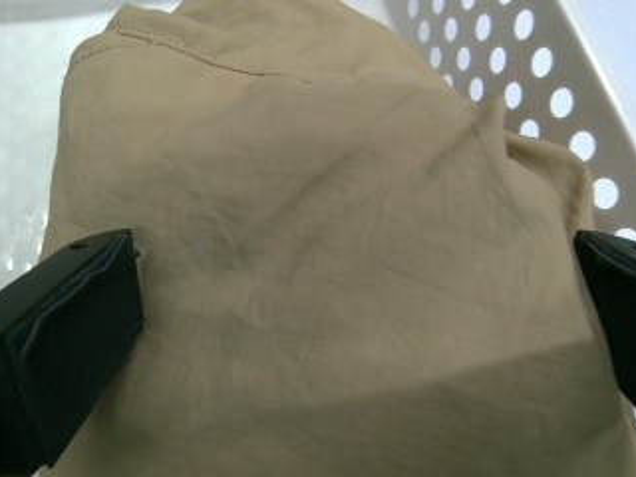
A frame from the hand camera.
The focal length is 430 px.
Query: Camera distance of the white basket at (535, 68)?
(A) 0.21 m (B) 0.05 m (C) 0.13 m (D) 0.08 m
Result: C
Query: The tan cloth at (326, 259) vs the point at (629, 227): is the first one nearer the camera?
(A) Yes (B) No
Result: A
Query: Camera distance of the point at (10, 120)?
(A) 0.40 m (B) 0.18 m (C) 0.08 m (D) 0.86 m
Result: B
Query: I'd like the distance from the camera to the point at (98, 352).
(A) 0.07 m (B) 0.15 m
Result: A
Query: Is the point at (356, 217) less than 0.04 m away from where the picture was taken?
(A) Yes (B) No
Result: B
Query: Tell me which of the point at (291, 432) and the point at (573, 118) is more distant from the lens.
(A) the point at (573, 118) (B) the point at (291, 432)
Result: A
